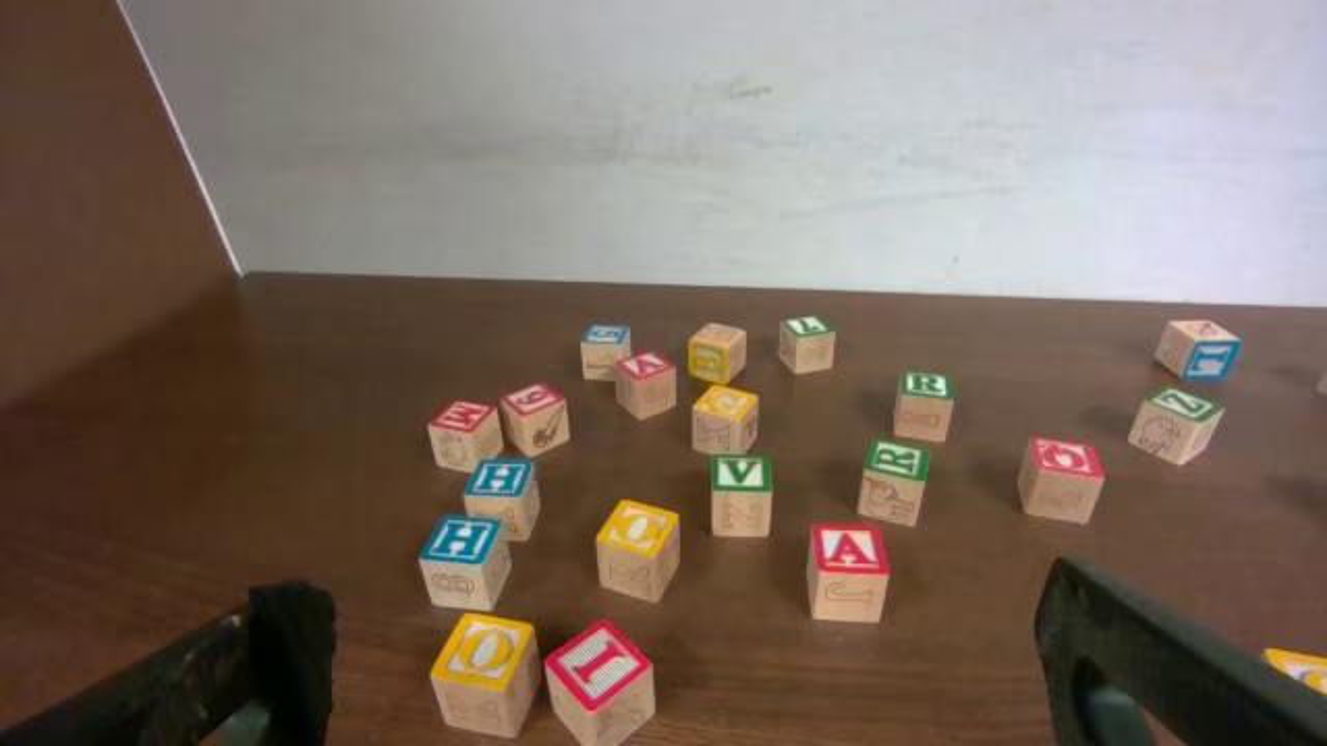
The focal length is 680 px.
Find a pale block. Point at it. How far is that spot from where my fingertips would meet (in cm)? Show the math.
Where the fingertips would meet: at (657, 613), depth ≈ 9.5 cm
Pale block: at (486, 674), depth ≈ 24.7 cm
Ahead = object depth - fingertip depth = 24.7 - 9.5 = 15.2 cm
Right of the fingertips ≈ -6.5 cm
Down from the fingertips ≈ 7.7 cm
Distance = √(ahead² + right² + down²) = √(15.2² + (-6.5)² + 7.7²) = 18.2 cm
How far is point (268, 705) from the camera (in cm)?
8.2
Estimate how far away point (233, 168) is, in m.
0.66
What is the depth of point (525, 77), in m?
0.57
